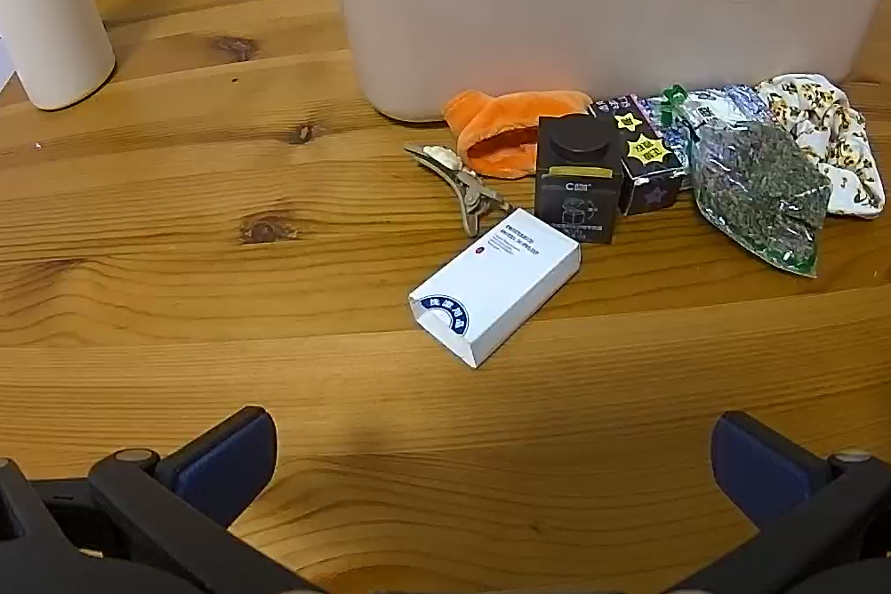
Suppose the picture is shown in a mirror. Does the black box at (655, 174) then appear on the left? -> Yes.
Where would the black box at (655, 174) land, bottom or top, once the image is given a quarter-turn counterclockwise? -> Top.
